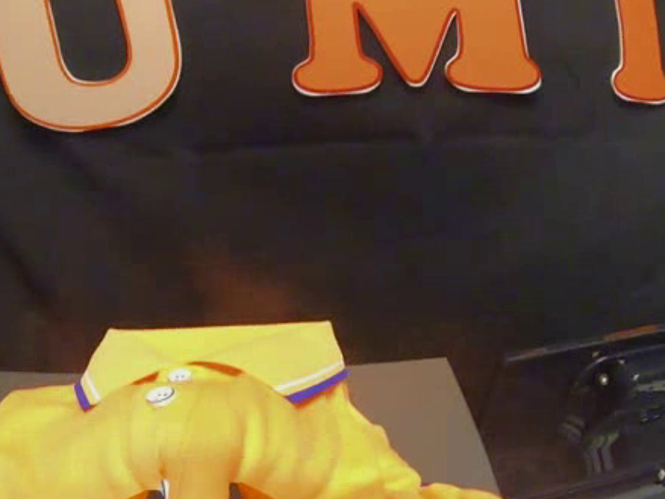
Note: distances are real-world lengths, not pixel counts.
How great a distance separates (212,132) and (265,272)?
0.247 m

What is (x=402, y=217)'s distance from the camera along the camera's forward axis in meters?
0.715

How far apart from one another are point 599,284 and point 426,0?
2.063 ft

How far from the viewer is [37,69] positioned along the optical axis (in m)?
0.536

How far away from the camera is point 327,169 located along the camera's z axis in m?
0.670

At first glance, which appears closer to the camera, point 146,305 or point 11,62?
point 11,62

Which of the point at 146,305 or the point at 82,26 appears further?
the point at 146,305

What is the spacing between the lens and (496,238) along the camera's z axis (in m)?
0.753

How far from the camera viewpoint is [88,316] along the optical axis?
72.3 centimetres

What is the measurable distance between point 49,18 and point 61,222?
353 mm

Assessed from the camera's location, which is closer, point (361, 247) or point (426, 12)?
point (426, 12)

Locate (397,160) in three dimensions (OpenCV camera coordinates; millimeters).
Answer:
(97, -143, 678)

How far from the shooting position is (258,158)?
0.649m

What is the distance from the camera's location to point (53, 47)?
1.730ft

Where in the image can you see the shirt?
(255, 458)

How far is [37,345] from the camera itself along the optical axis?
0.732 m

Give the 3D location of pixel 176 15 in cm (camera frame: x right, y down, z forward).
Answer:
(-17.7, -35.4, 54.3)

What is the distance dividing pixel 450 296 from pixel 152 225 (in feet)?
1.590
